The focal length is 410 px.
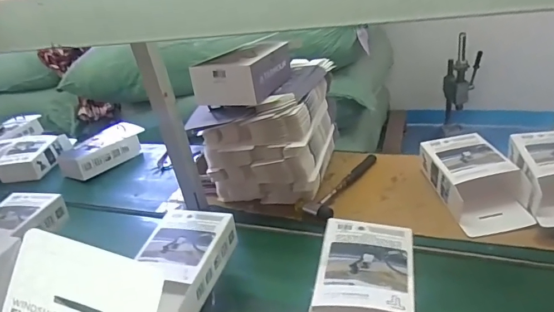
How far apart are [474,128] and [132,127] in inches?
82.36

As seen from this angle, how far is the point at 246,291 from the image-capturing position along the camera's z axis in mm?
760

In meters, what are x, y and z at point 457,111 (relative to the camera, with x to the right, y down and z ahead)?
(1.153, -0.282, 2.644)

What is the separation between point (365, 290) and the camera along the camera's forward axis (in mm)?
553

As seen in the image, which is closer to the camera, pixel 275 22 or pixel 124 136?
pixel 275 22

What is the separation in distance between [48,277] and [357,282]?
1.256 ft

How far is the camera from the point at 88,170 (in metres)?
1.270

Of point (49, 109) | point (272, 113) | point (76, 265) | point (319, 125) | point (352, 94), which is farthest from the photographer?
point (49, 109)

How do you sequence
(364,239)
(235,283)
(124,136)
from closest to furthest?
(364,239) < (235,283) < (124,136)

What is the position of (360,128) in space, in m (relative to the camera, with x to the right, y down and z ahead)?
(0.404, -0.131, 2.013)

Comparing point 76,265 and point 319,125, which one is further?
point 319,125

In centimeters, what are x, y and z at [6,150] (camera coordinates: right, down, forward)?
(-91.2, -2.0, 139.9)

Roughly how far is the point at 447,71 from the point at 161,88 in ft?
7.197

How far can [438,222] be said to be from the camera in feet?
2.753

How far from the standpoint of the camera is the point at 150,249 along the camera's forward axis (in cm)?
71.9

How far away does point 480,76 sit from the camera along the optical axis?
8.031 ft

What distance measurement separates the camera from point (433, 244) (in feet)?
2.637

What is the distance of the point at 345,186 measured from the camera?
978 mm

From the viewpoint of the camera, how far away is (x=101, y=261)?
33.2 cm

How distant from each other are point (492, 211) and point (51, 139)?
1.384 metres

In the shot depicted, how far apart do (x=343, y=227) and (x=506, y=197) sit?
0.383 meters

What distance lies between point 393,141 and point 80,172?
1.992 metres

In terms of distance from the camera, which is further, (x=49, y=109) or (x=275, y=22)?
(x=49, y=109)
